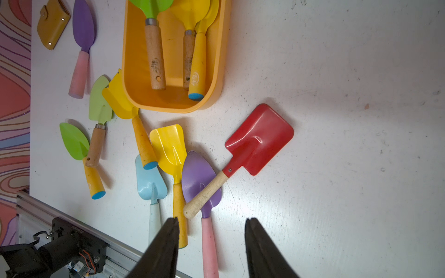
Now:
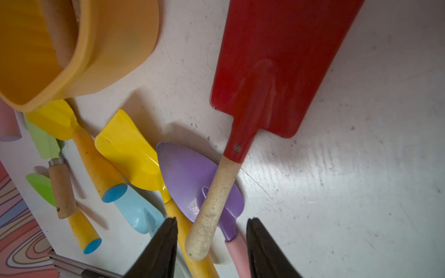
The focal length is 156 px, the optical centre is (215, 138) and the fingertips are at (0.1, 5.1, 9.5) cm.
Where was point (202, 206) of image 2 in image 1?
[202, 190]
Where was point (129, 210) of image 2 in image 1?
[142, 180]
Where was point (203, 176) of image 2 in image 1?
[205, 177]
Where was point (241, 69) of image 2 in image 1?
[244, 136]
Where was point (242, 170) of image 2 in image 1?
[226, 182]
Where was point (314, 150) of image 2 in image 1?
[261, 186]
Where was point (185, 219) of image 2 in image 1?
[182, 197]
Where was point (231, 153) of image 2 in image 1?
[225, 171]
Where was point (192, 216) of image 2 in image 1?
[187, 197]
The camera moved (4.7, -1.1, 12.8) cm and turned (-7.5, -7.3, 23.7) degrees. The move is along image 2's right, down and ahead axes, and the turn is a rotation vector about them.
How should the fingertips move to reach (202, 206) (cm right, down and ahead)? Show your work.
Same point in image 1: (202, 190)
Lens distortion: small
Corrected for the turn = (202, 190) rotated by (7.5, 7.3, -23.7) degrees = (239, 166)
Disparity in y = 166 - 206 = -40 px
Pixels from centre = 166 - 138 = 28 px
Depth = (focal length * move down - pixels from centre * move ahead) / disparity = (156 * (-1.1) - 28 * 12.8) / (-40) = (-171.6 - 358.4) / (-40) = -530 / (-40) = 13.2 cm
Right of the camera ≈ -1.1 cm
Down from the camera ≈ 5.3 cm
From the fingertips = (right, down, depth) - fingertips = (-1.1, 5.3, 13.2) - (0.1, 5.1, 9.5) = (-1.2, 0.2, 3.7) cm
Between the fingers? no
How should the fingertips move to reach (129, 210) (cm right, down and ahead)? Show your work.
Same point in image 1: (142, 180)
Lens distortion: small
Corrected for the turn = (142, 180) rotated by (7.5, 7.3, -23.7) degrees = (183, 178)
Disparity in x = 183 - 129 = 54 px
Pixels from centre = 183 - 215 = -32 px
Depth = (focal length * move right - pixels from centre * move ahead) / disparity = (156 * 4.7 - (-32) * 12.8) / 54 = (733.2 - (-409.6)) / 54 = 1142.8 / 54 = 21.2 cm
Right of the camera ≈ -11.7 cm
Down from the camera ≈ 9.0 cm
From the fingertips = (right, down, depth) - fingertips = (-11.7, 9.0, 21.2) - (0.1, 5.1, 9.5) = (-11.8, 3.9, 11.7) cm
Between the fingers? no
